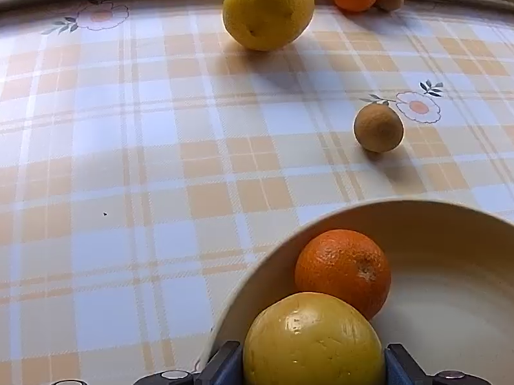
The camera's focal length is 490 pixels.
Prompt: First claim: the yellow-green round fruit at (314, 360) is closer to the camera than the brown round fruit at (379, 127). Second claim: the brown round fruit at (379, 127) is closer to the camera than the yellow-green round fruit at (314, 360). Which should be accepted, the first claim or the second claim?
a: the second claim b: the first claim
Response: b: the first claim

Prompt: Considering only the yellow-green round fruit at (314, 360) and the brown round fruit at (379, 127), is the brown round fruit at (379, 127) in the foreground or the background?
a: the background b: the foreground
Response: a: the background

